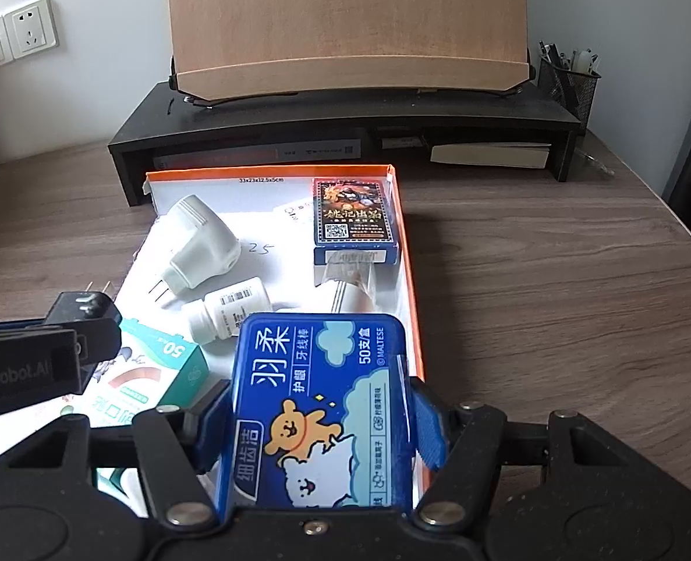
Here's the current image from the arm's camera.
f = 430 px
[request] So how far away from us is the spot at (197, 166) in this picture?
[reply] 43.9 centimeters
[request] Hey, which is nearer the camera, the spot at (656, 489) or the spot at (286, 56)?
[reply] the spot at (656, 489)
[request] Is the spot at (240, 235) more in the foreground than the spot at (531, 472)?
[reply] no
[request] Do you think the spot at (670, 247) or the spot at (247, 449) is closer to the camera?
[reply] the spot at (247, 449)
